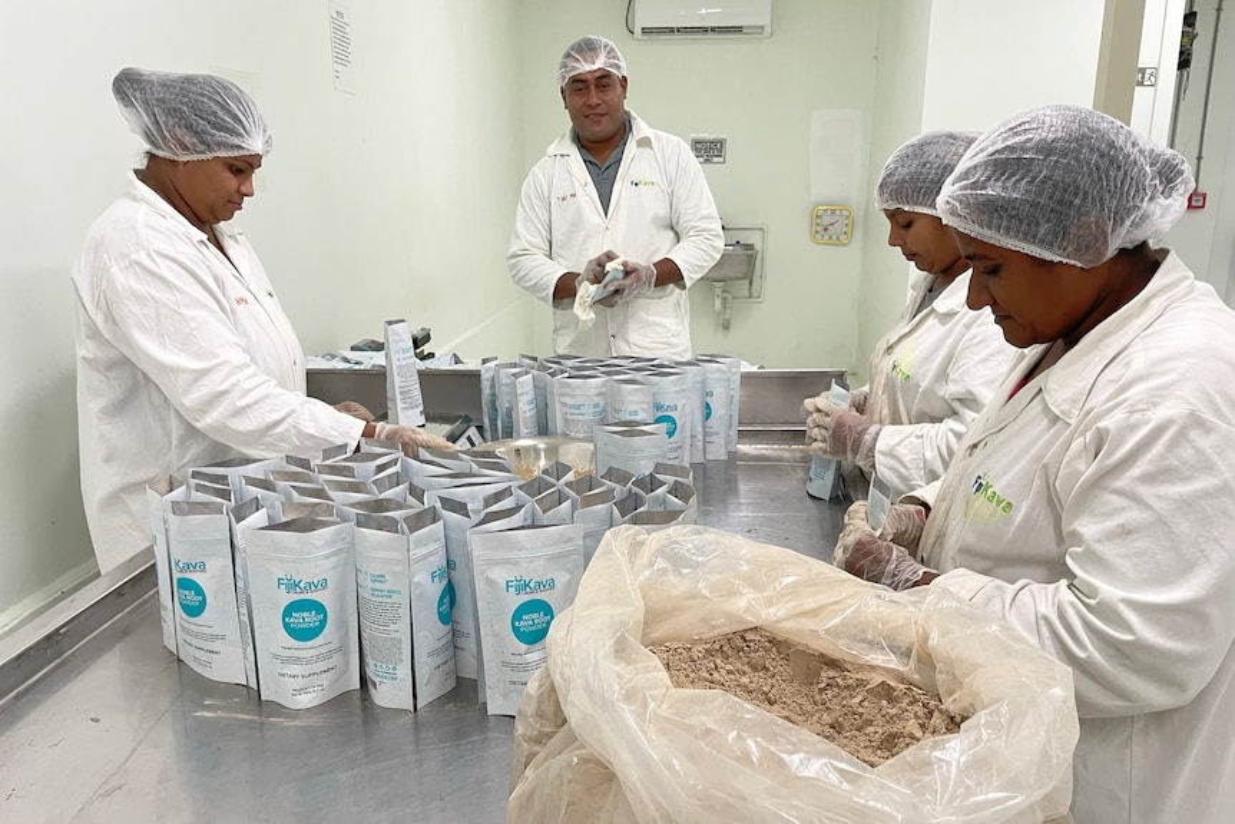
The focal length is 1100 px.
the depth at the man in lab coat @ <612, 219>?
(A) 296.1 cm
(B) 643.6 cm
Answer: A
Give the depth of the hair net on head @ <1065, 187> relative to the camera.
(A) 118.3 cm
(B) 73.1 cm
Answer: A
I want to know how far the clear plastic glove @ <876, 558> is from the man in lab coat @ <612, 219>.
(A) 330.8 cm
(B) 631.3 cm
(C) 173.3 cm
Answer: C
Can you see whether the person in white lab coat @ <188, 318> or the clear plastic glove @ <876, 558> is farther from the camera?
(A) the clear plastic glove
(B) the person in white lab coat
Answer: B
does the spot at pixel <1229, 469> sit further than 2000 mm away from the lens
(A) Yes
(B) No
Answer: B
